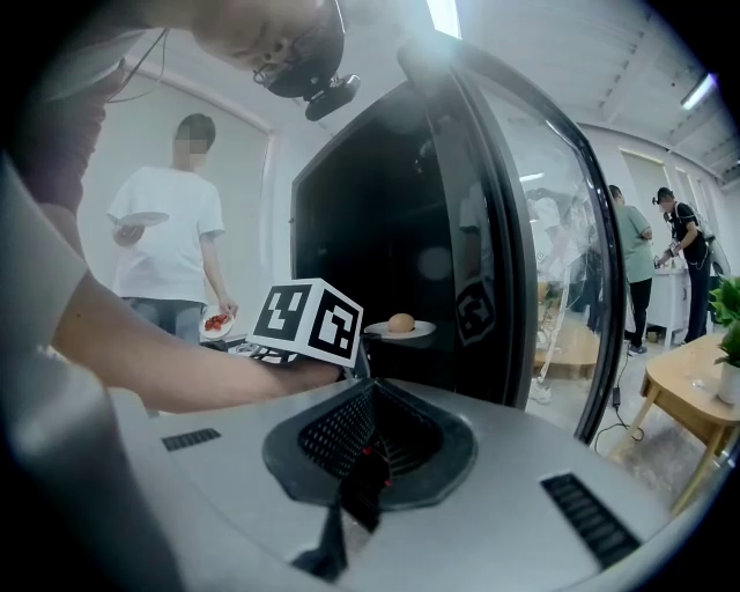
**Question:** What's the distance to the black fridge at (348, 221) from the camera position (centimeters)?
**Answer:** 40.5 cm.

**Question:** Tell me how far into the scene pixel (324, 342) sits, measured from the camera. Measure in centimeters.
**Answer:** 13.1 cm.

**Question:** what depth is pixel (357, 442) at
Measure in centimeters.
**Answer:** 8.1 cm.

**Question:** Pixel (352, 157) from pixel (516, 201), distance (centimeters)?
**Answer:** 27.5 cm.

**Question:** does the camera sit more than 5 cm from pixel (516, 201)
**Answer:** Yes.

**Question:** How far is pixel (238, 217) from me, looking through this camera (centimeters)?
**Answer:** 115.5 cm.

